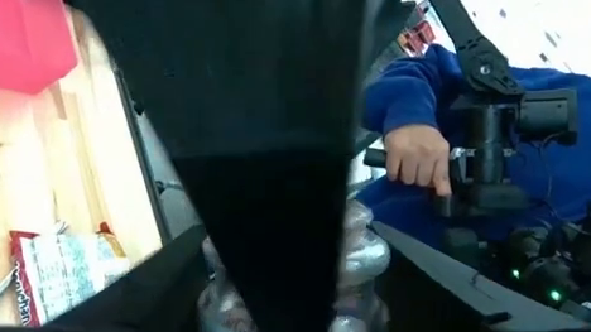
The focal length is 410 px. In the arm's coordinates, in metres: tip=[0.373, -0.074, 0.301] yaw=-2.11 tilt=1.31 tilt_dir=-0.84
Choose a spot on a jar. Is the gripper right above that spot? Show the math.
Jar: at (354, 268)
Where the gripper would land: below the picture
Offset right in the picture ≈ -0.007 m
Offset up in the picture ≈ -0.022 m, after correcting for the viewing angle (in raw pixels, the point is above the landing spot)
Picture right, in the arm's axes = (cos(yaw), sin(yaw)) = (cos(-2.11), sin(-2.11)) = (-0.513, -0.858)
Picture up, in the arm's axes = (-sin(yaw), cos(yaw)) = (0.858, -0.513)
Move = offset right · picture right + offset up · picture up = -0.007 · (-0.513, -0.858) + (-0.022) · (0.858, -0.513) = (-0.015, 0.017) m
Goal = tip + move = (0.373, -0.074) + (-0.015, 0.017) = (0.358, -0.057) m
Distance to move = √((-0.015)² + 0.017²) = 0.023 m
Lined up (within 0.02 m)? 0.023 ≥ 0.02, so no
